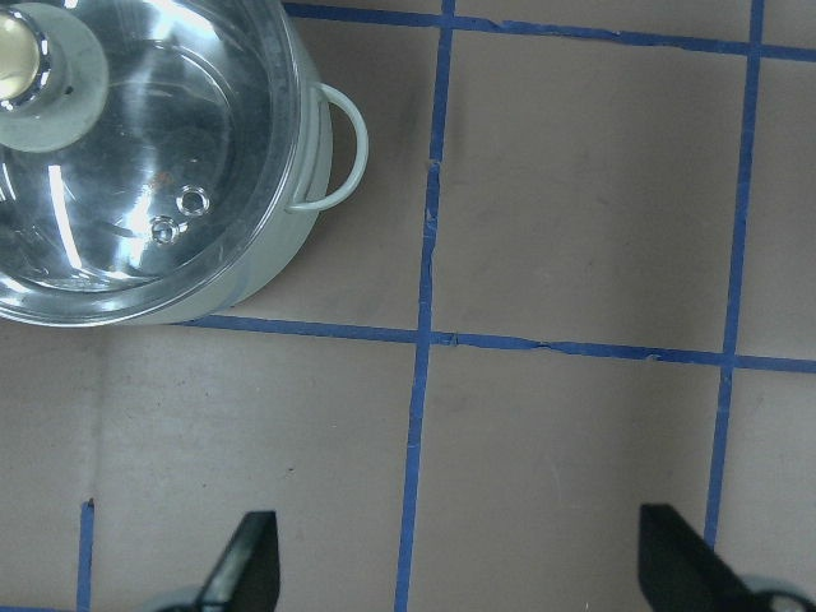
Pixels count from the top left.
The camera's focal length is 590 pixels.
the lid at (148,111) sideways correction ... Left 17.0 centimeters.
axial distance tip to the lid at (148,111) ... 20.9 centimeters.
